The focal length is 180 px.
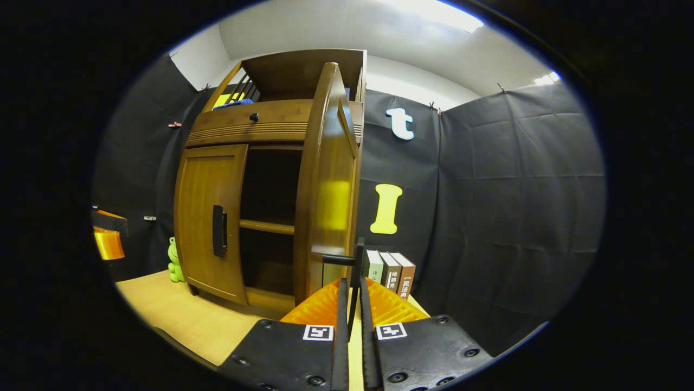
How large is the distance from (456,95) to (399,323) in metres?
2.479

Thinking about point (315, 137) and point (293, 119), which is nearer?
point (315, 137)

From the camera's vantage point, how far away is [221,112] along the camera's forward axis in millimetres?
378

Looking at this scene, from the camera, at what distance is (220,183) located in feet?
1.227

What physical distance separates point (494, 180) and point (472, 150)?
0.856 ft

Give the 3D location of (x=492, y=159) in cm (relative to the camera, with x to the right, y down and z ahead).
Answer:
(74.9, -23.3, 64.9)

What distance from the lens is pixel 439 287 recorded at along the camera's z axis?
2.680 feet

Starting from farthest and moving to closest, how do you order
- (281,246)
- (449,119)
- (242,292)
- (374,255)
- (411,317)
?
1. (449,119)
2. (281,246)
3. (374,255)
4. (242,292)
5. (411,317)

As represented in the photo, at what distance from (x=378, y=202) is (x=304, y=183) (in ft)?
2.907

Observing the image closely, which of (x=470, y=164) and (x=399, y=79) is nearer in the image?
(x=470, y=164)

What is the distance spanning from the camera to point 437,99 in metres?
1.391

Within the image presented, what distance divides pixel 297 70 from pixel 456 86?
2196mm

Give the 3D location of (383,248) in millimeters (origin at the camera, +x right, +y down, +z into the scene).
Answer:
(218, 340, 1014)

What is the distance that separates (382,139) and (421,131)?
31.5cm

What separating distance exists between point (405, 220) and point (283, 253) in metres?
0.723

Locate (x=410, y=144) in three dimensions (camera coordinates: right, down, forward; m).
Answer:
(0.398, -0.399, 1.016)

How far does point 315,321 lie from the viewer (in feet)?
0.235

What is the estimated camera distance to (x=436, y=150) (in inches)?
40.98

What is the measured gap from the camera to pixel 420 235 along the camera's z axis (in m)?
1.022

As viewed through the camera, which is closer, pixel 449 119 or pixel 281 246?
pixel 281 246

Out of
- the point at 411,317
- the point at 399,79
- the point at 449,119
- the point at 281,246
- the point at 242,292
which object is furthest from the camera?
the point at 399,79

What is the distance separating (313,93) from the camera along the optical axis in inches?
32.14

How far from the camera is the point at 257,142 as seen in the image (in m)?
0.386
